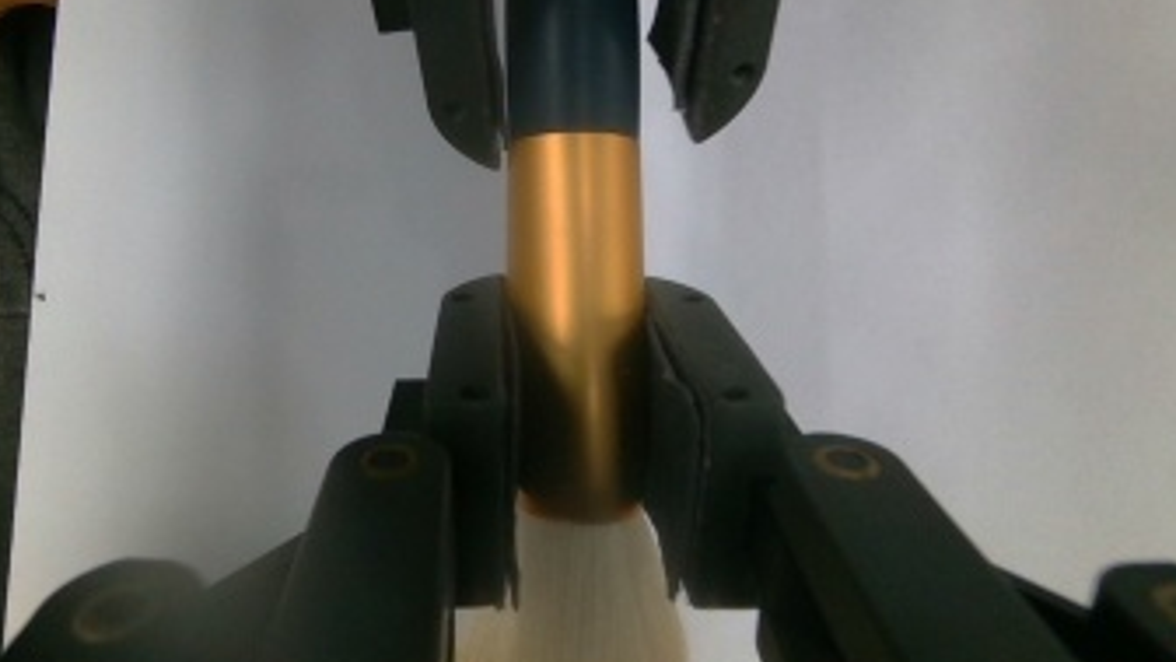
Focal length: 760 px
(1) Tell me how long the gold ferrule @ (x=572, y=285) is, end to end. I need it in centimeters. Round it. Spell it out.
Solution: four centimetres
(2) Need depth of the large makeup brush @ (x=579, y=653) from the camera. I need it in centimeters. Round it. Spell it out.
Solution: eight centimetres
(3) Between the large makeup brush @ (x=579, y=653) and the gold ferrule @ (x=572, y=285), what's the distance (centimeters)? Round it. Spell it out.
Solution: four centimetres
